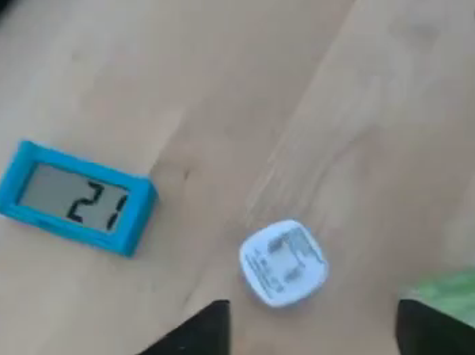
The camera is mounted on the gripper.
Suppose someone exchanges the positions of the white plug at (284, 264) and the green plug at (463, 294); where would the green plug at (463, 294) sit relative to the white plug at (284, 264) in the photo, left or right?
=> left
If someone pokes the left side of the green plug at (463, 294) from the camera's perspective, does it slide farther or closer with respect to the white plug at (284, 264)?
=> farther
